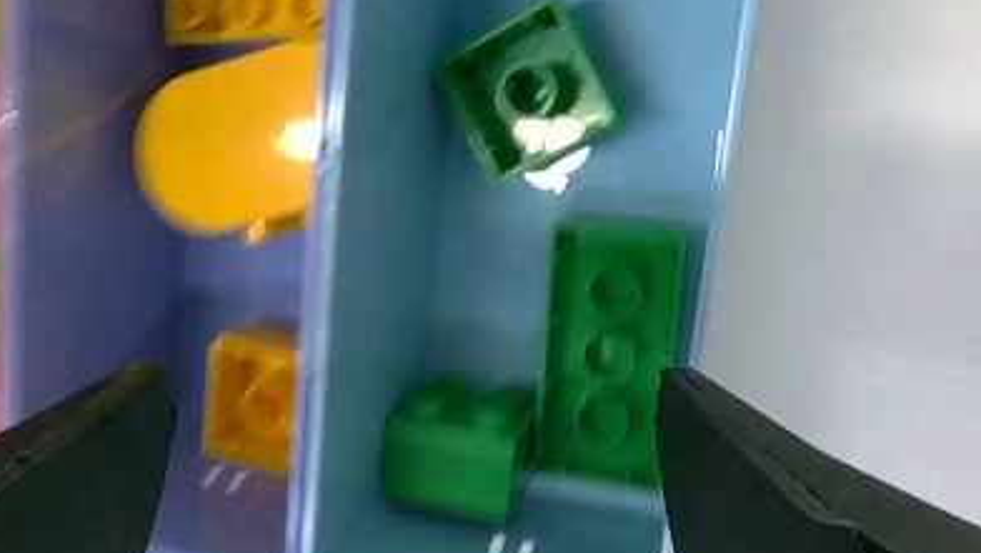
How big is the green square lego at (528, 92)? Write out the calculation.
Actual size ≈ 3.3 cm
Opposite edges: (461, 126), (591, 61)
Size in pixels = sqrt((591 - 461)^2 + (126 - 61)^2) = 145 px
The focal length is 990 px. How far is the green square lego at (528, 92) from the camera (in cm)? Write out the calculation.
Distance = focal length * actual size / size in pixels = 990 * 3.3 / 145 = 22.5 cm
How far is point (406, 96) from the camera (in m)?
0.217
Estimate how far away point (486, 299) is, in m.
0.255
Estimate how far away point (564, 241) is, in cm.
23.3
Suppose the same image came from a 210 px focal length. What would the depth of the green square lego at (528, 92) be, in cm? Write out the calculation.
Distance = focal length * actual size / size in pixels = 210 * 3.3 / 145 = 4.8 cm
